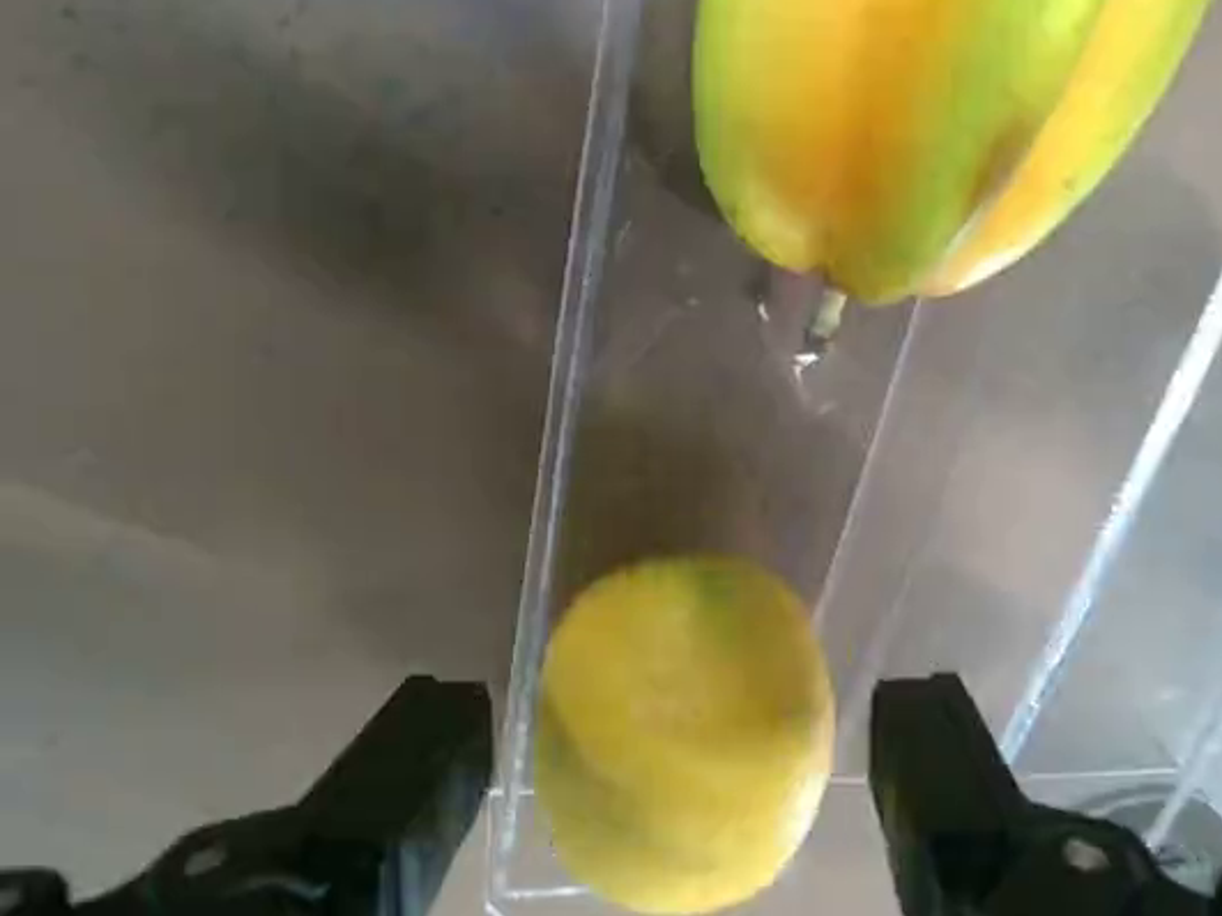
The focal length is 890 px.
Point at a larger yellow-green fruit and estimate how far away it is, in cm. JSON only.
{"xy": [967, 58], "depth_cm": 10.2}
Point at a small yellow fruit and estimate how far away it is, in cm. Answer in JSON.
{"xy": [684, 733], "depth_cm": 14.7}
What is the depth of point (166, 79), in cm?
13.9
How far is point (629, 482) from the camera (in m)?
0.19
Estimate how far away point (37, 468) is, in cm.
16.3
